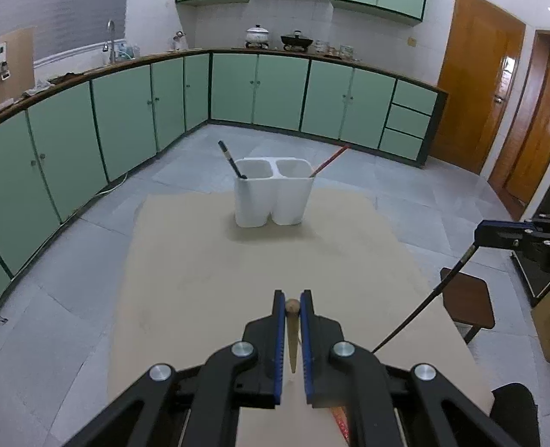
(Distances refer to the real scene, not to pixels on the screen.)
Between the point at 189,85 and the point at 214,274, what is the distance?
2.07 meters

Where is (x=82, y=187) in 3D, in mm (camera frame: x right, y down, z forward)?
(-1132, -226, 1239)

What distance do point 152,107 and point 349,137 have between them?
1651 mm

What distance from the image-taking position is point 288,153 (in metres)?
2.05

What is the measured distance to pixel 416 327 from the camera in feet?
1.23

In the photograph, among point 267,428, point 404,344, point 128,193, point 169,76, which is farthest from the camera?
point 169,76

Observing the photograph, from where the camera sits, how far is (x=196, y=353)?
32.4cm

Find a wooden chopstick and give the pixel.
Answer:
(292, 340)

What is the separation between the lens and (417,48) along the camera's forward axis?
1.90 m

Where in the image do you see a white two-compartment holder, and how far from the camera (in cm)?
[272, 196], 49.5 cm

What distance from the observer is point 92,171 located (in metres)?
1.29

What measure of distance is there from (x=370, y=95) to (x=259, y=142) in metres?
1.03

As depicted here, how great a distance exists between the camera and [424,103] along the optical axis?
5.878ft

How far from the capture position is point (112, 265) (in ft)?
3.41

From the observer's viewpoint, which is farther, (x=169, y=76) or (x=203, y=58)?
(x=203, y=58)

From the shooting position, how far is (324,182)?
5.687ft

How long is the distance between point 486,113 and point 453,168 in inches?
31.14

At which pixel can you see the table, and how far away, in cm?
(213, 271), 44.0 cm

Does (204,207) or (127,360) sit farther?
(204,207)

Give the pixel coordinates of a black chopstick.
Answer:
(230,160)

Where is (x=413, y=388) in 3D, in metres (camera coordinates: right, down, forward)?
(0.040, 0.048, 0.058)
